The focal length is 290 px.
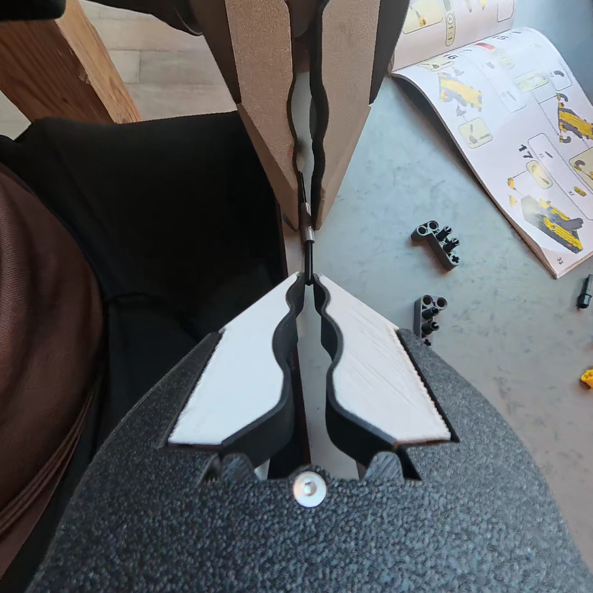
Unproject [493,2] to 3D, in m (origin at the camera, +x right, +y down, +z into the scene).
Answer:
(0.151, -0.223, 0.217)

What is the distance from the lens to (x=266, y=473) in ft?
0.43

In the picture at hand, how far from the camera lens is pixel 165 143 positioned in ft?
1.03

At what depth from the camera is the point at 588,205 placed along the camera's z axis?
0.19 m

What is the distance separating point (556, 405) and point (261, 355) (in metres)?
0.17

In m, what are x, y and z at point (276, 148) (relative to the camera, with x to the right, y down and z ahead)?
(-0.009, -0.070, 0.139)

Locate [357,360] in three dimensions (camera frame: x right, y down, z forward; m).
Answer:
(0.018, 0.019, 0.084)

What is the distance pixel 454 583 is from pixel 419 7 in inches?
11.65

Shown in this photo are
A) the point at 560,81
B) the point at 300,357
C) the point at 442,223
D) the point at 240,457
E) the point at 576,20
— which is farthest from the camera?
the point at 576,20

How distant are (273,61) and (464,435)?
0.15 meters

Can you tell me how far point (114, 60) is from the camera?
1.08 m

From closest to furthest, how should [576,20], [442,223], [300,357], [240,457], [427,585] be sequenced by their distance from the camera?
[427,585]
[240,457]
[300,357]
[442,223]
[576,20]

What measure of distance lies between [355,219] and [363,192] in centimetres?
2.0

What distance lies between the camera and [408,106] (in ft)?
0.67

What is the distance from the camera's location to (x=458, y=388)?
0.241 ft

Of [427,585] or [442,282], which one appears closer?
[427,585]

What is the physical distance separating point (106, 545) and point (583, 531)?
20.3 centimetres

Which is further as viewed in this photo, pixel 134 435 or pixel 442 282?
pixel 442 282

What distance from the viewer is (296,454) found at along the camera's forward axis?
0.468 ft

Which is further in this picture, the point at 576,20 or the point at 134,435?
the point at 576,20

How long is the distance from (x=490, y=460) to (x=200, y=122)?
0.39 metres

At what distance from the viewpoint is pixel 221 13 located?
0.383 ft

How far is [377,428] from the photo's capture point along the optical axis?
6.4 cm
